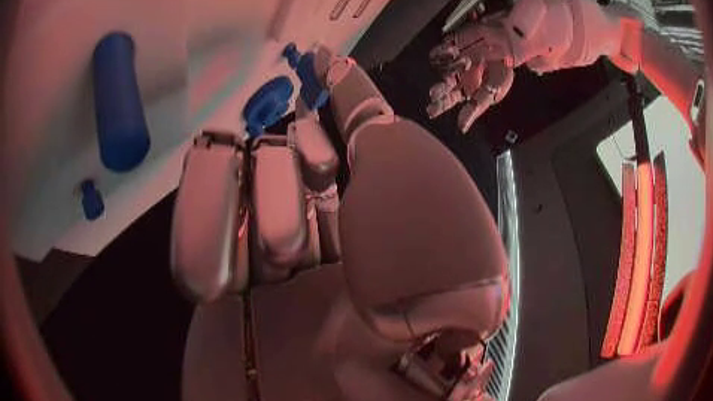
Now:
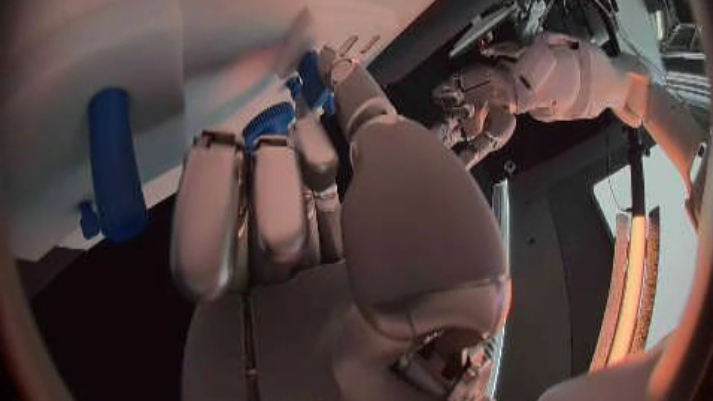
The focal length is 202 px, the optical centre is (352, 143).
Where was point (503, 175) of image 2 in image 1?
[505, 146]
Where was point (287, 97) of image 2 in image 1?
[285, 69]
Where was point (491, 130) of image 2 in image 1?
[490, 83]
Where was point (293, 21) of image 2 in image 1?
out of view
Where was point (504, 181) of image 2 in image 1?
[507, 151]
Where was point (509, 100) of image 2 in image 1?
[505, 54]
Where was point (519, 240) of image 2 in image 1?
[528, 207]
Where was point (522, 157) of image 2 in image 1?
[524, 124]
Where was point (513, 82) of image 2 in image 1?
[508, 36]
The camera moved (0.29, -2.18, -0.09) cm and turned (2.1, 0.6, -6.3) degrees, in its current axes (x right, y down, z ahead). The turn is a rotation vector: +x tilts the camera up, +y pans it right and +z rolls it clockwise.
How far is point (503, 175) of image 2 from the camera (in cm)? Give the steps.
In image 1: (505, 146)
Lens distortion: too large to triangulate
Depth by eye ≈ 221.3 cm
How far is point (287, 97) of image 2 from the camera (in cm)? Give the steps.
In image 1: (285, 69)
Lens distortion: too large to triangulate
Depth by eye ≈ 20.0 cm
